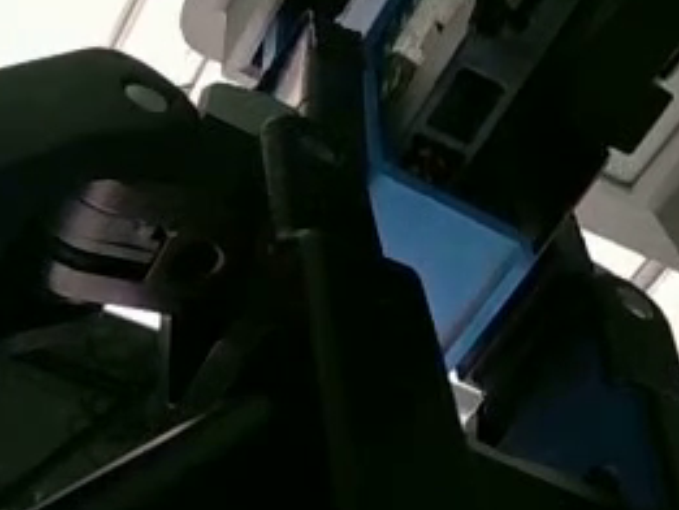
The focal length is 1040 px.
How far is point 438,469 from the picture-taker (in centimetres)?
8.0

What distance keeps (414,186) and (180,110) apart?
0.097ft

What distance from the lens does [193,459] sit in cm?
8.0

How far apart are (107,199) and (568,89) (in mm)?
53

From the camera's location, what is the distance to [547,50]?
0.116 meters

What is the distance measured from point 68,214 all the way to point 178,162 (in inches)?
0.49

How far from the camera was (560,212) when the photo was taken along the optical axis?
0.125 metres

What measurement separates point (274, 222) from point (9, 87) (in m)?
0.029

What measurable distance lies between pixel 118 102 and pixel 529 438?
6.2 cm

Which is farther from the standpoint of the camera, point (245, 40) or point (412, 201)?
point (245, 40)

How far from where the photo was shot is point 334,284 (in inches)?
3.68

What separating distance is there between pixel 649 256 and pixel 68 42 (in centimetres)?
17.9

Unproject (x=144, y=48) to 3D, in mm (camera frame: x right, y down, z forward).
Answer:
(-52, -55, 271)

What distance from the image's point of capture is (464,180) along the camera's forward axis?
12.6 centimetres

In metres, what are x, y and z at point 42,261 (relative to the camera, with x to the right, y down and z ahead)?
(-0.030, 0.001, 0.105)

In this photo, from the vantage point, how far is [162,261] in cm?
11.2

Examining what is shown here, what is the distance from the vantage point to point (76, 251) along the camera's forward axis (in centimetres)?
10.7

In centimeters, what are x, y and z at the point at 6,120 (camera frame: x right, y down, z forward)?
(-3.1, -1.3, 9.6)

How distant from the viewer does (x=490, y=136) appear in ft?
0.401
